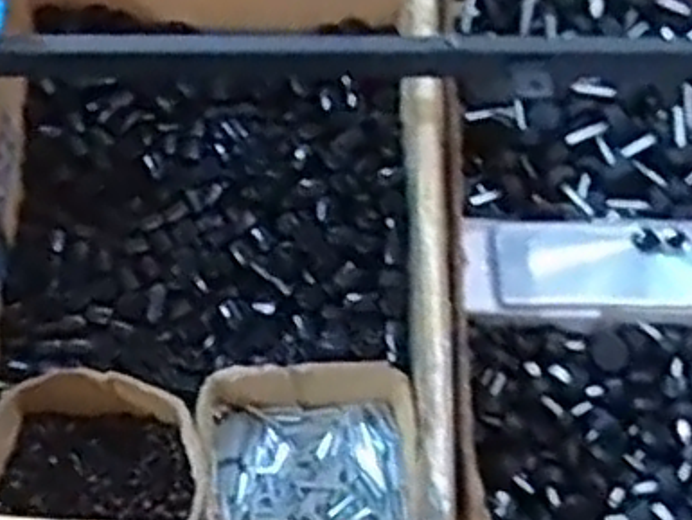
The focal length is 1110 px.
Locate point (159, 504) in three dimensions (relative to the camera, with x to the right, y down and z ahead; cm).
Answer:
(-13.6, 17.8, 78.8)

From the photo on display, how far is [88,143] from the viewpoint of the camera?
941 mm

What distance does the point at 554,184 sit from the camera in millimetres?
962

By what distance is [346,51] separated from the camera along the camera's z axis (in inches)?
29.63

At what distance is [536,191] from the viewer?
95.5 cm

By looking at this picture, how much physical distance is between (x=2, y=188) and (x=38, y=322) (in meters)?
0.112

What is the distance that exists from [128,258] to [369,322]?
0.681 ft

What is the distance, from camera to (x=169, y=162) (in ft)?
3.164

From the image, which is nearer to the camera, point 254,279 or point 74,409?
point 74,409

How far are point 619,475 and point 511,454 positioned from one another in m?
0.080

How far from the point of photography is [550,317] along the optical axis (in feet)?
2.810

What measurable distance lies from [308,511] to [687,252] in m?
0.358

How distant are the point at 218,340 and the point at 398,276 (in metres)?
0.153

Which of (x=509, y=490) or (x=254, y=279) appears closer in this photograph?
(x=509, y=490)

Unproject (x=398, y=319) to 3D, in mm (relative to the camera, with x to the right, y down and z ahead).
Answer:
(40, 46, 857)

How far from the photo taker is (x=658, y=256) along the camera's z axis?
88.1 cm

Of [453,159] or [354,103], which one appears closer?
[453,159]

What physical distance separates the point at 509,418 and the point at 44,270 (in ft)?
1.299

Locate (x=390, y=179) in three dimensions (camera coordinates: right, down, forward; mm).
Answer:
(36, -65, 916)

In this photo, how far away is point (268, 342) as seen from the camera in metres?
0.877

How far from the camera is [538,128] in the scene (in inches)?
38.01
